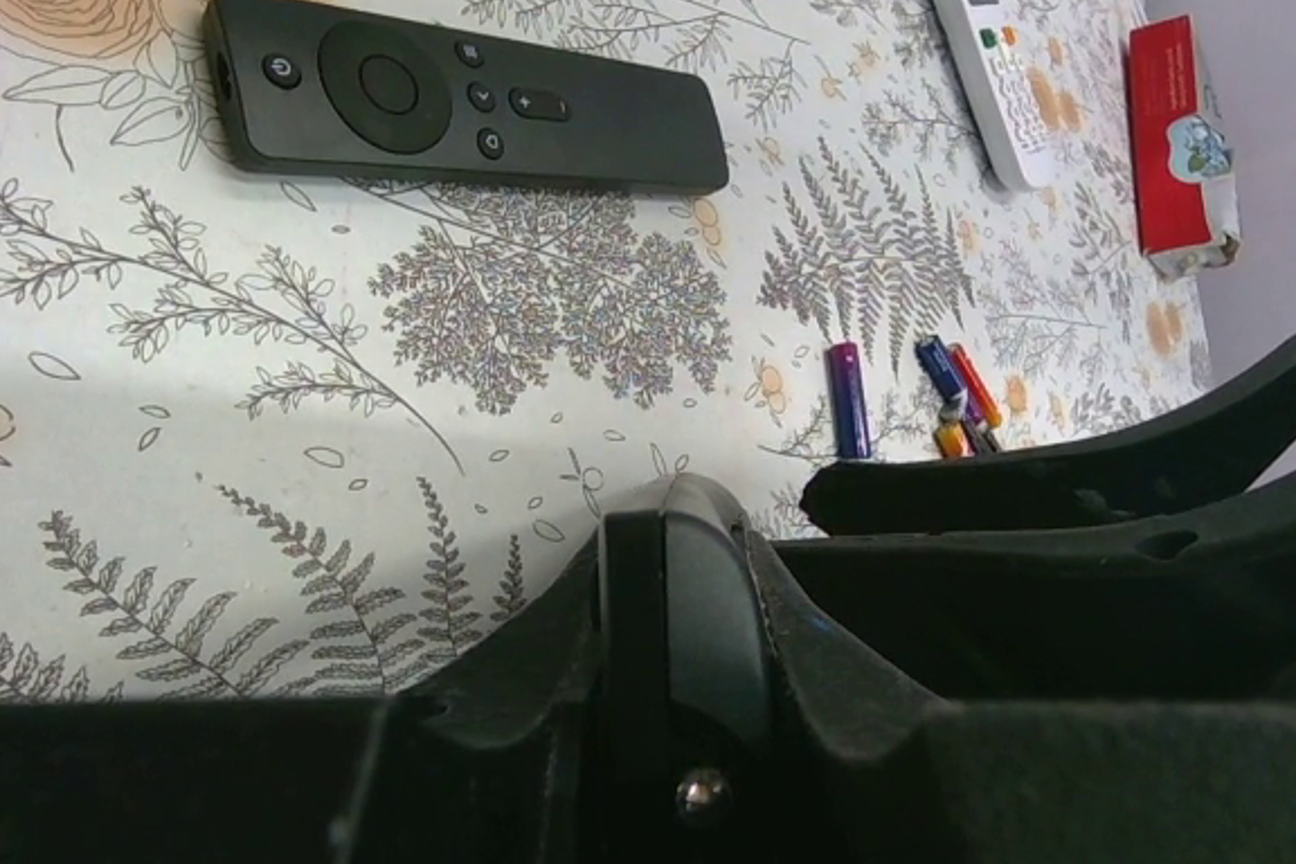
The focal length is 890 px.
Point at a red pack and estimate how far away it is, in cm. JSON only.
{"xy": [1189, 214], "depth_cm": 58.8}
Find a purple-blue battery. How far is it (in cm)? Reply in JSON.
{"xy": [842, 356], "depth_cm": 31.9}
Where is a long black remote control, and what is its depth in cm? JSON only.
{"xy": [329, 91], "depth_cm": 19.2}
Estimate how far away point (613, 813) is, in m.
0.08
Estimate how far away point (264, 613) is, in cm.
17.7
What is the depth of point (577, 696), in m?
0.08
